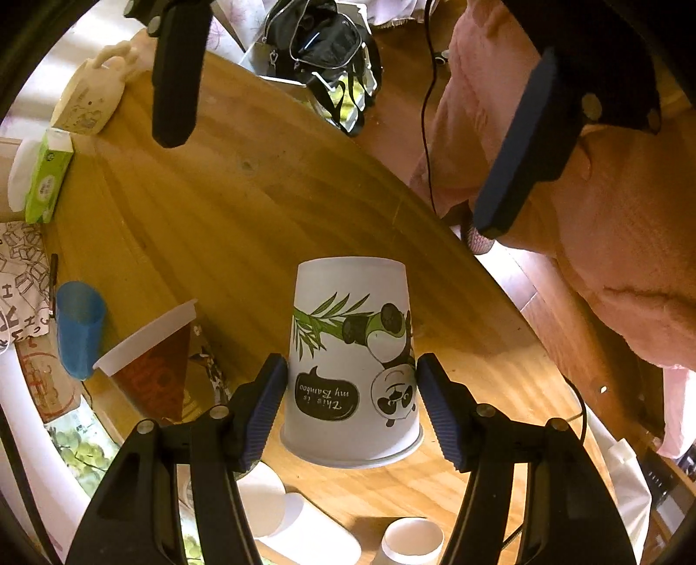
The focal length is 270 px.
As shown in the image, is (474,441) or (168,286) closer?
(474,441)

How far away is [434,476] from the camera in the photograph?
0.168 meters

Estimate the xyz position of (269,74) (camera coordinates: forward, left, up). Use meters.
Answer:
(0.442, 0.181, 0.495)

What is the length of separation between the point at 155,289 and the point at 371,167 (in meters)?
0.193

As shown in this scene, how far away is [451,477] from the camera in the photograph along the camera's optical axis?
16.6 cm

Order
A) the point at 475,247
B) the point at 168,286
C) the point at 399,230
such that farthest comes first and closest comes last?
the point at 475,247
the point at 168,286
the point at 399,230

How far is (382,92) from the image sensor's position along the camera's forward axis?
31.64 inches

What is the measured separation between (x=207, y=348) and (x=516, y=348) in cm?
19.9

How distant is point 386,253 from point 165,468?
0.481ft

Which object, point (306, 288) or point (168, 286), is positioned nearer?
point (306, 288)

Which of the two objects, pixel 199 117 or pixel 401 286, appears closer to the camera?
pixel 401 286

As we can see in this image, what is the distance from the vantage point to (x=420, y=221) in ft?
0.484

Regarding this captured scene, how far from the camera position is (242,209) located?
0.162 meters

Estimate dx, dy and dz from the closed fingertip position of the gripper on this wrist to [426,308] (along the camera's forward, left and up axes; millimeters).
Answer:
(23, -46, 24)

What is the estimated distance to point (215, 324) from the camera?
0.175 metres

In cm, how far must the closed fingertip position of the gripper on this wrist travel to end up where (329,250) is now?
6.5

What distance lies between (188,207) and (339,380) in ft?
0.547

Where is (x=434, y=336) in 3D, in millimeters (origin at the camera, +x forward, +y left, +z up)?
(155, -52, -28)

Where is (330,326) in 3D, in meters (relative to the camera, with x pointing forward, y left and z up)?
(0.101, 0.007, -0.013)

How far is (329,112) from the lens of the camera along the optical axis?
57.0 cm

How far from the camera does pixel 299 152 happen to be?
15.2 centimetres

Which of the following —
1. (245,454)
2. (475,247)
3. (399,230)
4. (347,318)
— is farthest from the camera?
(475,247)

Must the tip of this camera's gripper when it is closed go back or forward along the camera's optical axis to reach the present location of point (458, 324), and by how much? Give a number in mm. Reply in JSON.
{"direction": "forward", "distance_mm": 21}

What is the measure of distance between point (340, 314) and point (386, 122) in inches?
37.72

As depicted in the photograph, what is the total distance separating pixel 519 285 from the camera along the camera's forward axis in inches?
31.78

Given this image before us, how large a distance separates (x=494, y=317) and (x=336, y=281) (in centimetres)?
10.7

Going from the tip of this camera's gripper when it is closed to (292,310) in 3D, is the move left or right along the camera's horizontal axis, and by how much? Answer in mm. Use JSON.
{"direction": "left", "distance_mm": 36}
